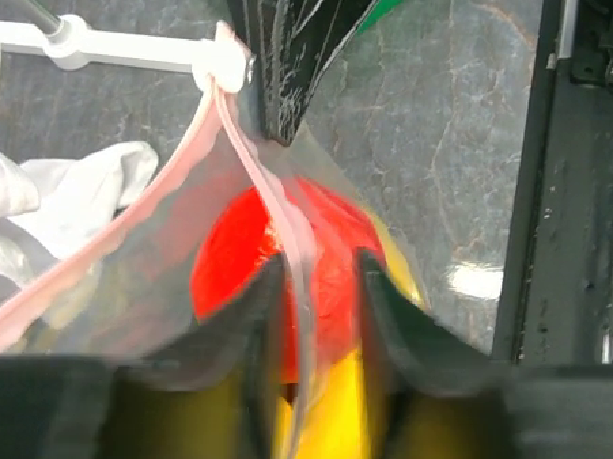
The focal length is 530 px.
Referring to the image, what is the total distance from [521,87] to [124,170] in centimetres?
38.5

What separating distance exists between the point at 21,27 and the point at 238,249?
57.7 cm

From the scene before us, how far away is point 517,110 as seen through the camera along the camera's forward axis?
18.49 inches

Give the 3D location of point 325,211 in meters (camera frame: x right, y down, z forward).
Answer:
(0.007, -0.007, 0.203)

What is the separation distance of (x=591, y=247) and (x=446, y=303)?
0.125 meters

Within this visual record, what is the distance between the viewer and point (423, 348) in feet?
0.280

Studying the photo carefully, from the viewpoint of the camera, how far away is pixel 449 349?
8.5cm

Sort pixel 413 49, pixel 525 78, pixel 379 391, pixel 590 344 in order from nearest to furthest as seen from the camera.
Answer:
pixel 379 391 < pixel 590 344 < pixel 525 78 < pixel 413 49

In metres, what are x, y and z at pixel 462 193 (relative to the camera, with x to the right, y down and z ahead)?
(0.137, -0.032, 0.459)

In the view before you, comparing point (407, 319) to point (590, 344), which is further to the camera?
point (590, 344)

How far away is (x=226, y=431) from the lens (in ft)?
0.204

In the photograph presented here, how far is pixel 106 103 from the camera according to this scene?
57.9 cm

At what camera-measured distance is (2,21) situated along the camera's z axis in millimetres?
660

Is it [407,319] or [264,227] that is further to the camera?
[264,227]

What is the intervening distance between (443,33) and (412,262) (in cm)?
23.5

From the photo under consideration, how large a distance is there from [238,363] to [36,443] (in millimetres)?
47

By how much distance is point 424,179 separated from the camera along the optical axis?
0.471m

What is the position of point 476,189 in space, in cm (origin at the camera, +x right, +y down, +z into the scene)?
(14.8, -3.5, 45.8)

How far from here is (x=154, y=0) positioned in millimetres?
612

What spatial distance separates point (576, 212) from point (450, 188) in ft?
0.345

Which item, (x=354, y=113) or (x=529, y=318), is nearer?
(x=529, y=318)

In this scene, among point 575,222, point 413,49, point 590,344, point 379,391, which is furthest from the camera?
point 413,49

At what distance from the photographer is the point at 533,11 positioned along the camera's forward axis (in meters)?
0.496
